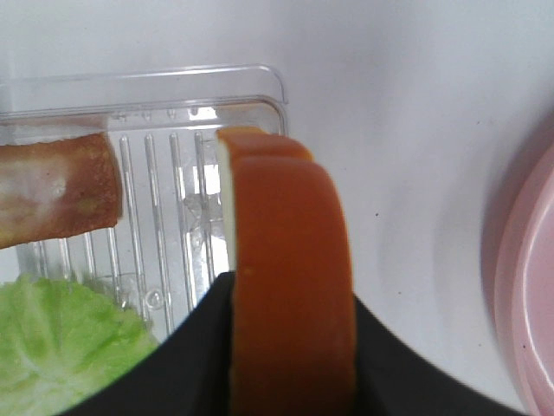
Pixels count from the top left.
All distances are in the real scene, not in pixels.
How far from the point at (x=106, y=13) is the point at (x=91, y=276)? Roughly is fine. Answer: 12 cm
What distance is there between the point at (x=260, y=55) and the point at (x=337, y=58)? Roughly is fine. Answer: 3 cm
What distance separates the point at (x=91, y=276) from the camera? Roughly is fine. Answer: 20 cm
